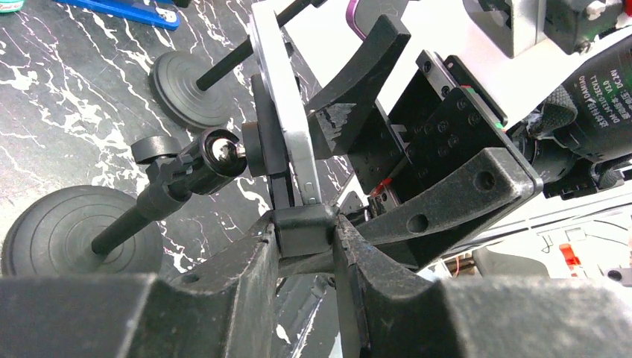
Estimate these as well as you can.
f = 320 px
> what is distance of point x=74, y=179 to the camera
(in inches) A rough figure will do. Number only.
11
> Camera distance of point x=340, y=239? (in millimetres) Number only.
111
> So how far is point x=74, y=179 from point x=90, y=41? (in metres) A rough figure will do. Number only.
0.16
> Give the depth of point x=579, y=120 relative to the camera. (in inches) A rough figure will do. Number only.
7
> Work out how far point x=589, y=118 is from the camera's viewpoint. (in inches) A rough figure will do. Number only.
6
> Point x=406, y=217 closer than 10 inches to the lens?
Yes.
